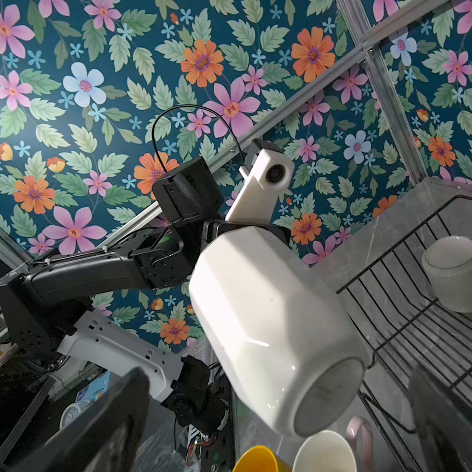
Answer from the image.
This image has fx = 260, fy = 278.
Q: Looking at the image, how far left or right of the fingertips is the white mug @ <461, 273> in m? Digits only. Use signs: + is right.
A: 0.267
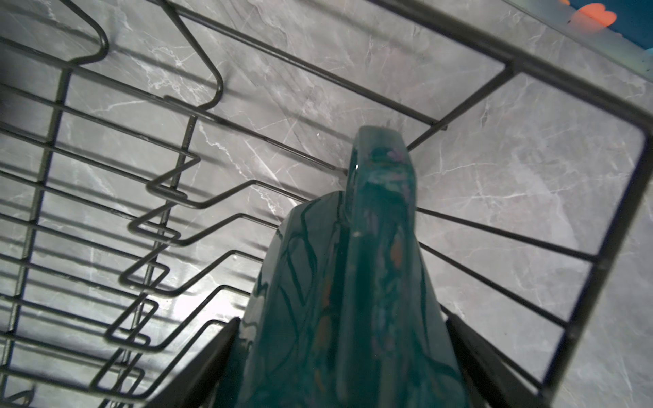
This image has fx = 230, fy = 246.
Q: Looking at the image, how far left or right of the fingertips is the dish rack @ <513, 60> in m? Digits only. Count right as positive.
A: 0.053
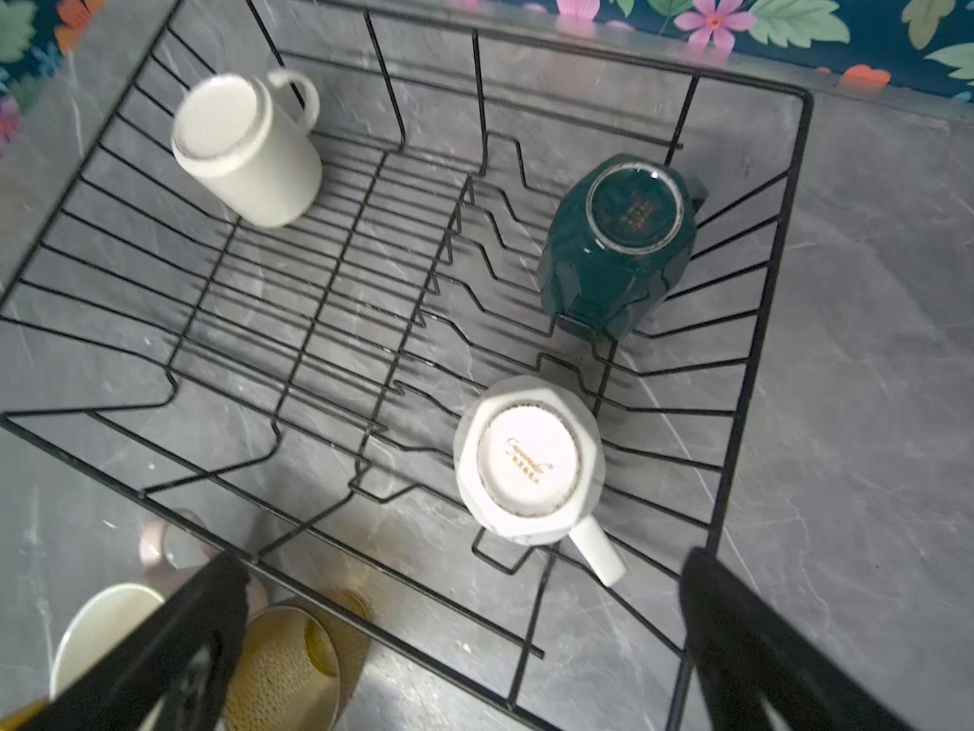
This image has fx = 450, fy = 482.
Q: Looking at the image, how far left or right of the fingertips is the white faceted mug @ <527, 456> in m? Digits only. Count right as positive.
A: 0.034
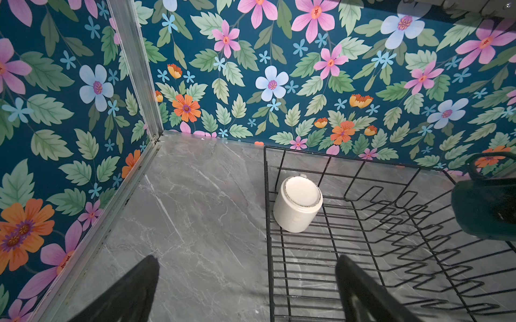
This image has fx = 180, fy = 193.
Q: Looking at the image, how far left or right of the fingertips is the white mug @ <298, 204> in m? Digits only. Positive means right.
A: 0.092
